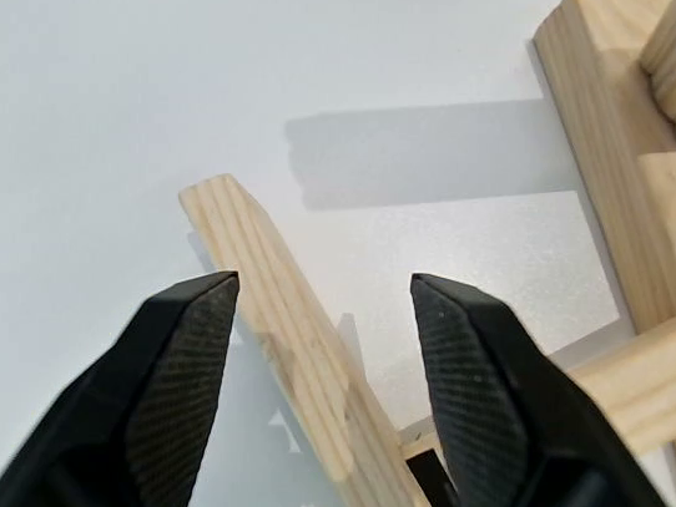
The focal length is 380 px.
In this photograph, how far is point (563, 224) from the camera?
15.4cm

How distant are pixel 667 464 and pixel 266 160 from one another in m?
0.191

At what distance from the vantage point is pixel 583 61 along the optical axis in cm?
14.6

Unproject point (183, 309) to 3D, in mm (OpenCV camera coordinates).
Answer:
(-29, 11, 70)

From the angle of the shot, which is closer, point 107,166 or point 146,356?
point 146,356

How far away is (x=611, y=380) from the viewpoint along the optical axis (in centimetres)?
11.6

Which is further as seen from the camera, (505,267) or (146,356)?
(505,267)

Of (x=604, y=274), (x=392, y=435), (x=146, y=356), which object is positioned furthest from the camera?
(x=604, y=274)

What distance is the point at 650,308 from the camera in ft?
0.449

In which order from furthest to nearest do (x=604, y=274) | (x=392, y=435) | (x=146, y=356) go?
(x=604, y=274) > (x=392, y=435) > (x=146, y=356)

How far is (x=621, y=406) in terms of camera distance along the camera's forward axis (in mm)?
114

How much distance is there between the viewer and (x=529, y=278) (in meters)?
0.150

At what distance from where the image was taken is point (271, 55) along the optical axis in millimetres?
175

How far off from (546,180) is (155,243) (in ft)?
0.538

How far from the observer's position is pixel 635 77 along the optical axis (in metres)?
0.136

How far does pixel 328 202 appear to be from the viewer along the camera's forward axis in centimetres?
16.0

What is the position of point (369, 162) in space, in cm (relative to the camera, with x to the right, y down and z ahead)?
(1.3, -3.9, 16.3)

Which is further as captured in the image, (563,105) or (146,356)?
(563,105)

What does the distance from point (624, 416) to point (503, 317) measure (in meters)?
0.081

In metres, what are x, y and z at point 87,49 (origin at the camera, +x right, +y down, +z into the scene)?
(-0.118, -0.096, 0.179)

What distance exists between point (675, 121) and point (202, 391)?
0.168 meters

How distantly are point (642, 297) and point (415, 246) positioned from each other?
82mm
